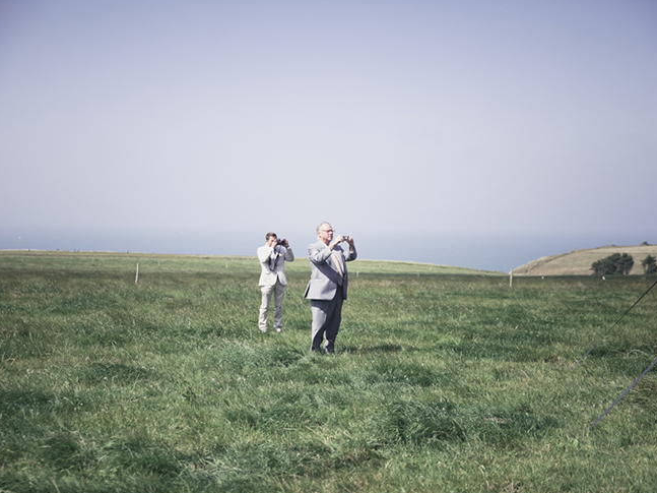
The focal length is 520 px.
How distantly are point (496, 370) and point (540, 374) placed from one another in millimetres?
684

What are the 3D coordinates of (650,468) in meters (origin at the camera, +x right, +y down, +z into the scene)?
(2.98, 2.05, 4.73)

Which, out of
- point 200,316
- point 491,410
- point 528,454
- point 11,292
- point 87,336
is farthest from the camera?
point 11,292

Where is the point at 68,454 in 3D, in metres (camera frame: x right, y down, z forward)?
(-2.48, 1.99, 4.99)

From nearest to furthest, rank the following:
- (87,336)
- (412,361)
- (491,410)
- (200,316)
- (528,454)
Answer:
(528,454) < (491,410) < (412,361) < (87,336) < (200,316)

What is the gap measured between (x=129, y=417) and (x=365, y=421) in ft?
9.03

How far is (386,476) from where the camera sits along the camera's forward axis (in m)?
4.67

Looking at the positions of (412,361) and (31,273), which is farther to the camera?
(31,273)

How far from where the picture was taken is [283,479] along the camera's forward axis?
14.9 ft

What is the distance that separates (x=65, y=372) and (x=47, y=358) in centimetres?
141

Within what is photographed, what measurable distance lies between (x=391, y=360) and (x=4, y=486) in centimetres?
591

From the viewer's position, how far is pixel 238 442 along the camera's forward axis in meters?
5.29

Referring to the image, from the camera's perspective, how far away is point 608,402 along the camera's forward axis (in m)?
6.73

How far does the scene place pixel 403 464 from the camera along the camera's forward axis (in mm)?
4886

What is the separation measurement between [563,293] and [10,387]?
22.6m

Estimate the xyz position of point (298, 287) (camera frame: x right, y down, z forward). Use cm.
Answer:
(-151, 203, 2577)

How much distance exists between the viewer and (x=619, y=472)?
468 cm

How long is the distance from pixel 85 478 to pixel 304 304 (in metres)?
12.9

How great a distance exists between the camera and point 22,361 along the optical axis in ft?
28.8

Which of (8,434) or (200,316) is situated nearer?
(8,434)

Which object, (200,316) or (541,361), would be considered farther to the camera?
(200,316)

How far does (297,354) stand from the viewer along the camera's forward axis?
9.24 metres

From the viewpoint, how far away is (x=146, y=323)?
12.6m
